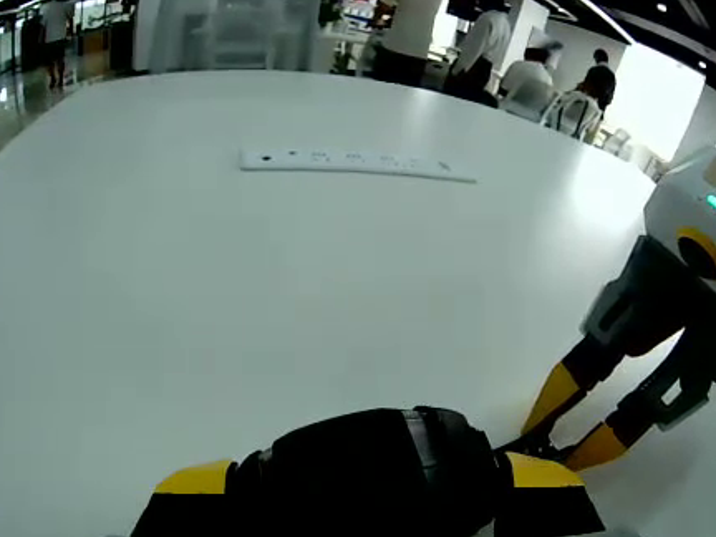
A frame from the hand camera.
- The spot at [435, 198] is how far from the camera? Report lengths in cm.
- 35.9 cm.
- Compare the depth of the spot at [158, 60] and the spot at [471, 227]; which is closer to the camera?
- The spot at [471, 227].
- I'm wondering how far the spot at [471, 227] is from the spot at [662, 345]. Report lengths in cm.
- 24.8 cm.
- How far away does the spot at [662, 345] sit from the point where this was shot? Report lengths in cm.
- 26.1 cm.
- is the spot at [110, 275] further away than 8 cm from cam
Answer yes or no.
- Yes.
